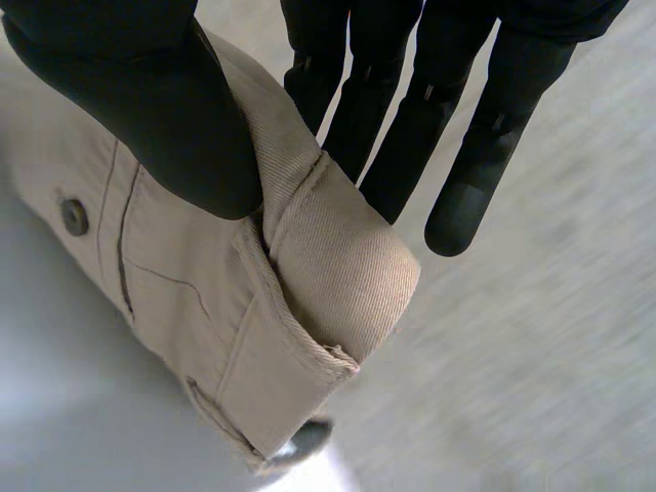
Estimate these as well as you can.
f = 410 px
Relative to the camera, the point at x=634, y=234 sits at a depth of 0.47 meters.
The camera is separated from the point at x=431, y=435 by 0.47 meters.
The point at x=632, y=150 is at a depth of 0.47 meters.
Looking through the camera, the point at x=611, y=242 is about 0.47 meters away.
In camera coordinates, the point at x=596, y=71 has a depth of 0.47 meters.
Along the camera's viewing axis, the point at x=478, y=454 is 0.47 meters out.
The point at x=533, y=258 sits 0.48 meters from the camera.
